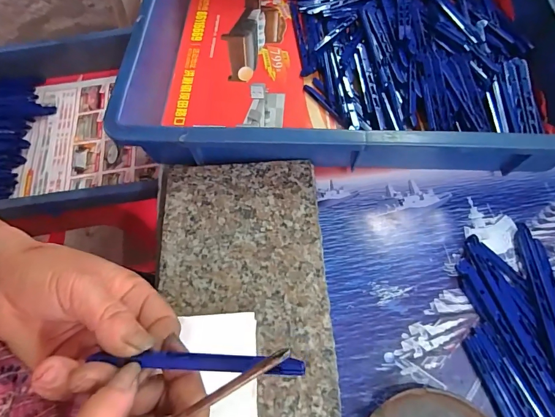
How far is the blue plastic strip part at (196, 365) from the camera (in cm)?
18.5
